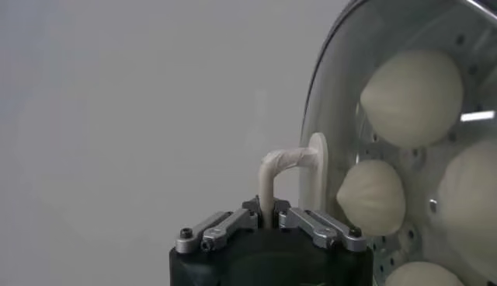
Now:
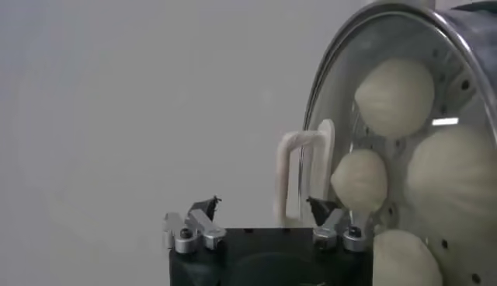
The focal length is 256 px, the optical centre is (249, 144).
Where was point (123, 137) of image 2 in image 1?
[104, 156]
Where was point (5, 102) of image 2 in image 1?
out of view
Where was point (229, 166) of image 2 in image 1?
[223, 179]
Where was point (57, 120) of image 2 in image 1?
[31, 144]
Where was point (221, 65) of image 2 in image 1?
[206, 69]
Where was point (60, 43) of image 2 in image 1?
[28, 58]
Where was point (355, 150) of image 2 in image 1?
[362, 161]
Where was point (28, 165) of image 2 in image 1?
[3, 195]
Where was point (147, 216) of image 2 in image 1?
[137, 240]
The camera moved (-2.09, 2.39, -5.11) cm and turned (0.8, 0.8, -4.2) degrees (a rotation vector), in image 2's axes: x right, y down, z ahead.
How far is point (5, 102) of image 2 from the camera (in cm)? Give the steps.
Same point in image 1: out of view, so can't triangulate
Depth by eye ~ 52.1 cm
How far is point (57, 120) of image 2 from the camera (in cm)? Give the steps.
Same point in image 1: (31, 144)
Lens distortion: small
With the camera's turn undone = (31, 144) rotated by (-0.8, -0.8, 4.2) degrees = (25, 131)
Disparity in x = 25 - 57 = -32 px
Pixels from centre = 25 - 249 = -224 px
Depth = (focal length * move right - pixels from centre * move ahead) / disparity = (256 * (-2.09) - (-224) * (-5.11)) / (-32) = (-535.04 - 1144.64) / (-32) = -1679.68 / (-32) = 52.5 cm
